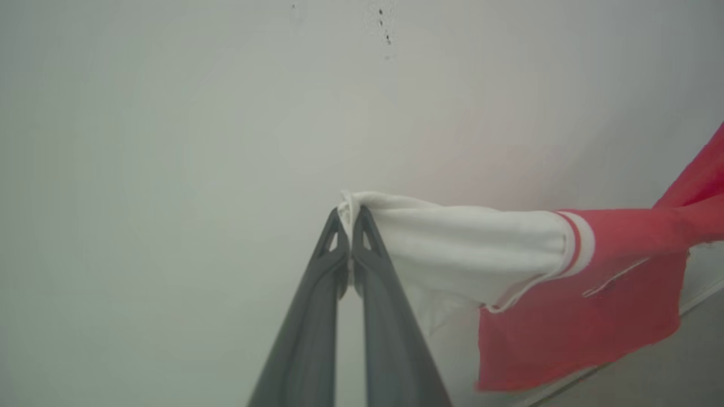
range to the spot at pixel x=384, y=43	31.2 centimeters.
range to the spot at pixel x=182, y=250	38.4 centimeters.
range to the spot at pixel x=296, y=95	32.9 centimeters.
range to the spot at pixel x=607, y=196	40.4 centimeters.
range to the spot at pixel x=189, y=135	33.7 centimeters.
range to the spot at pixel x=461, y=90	33.6 centimeters.
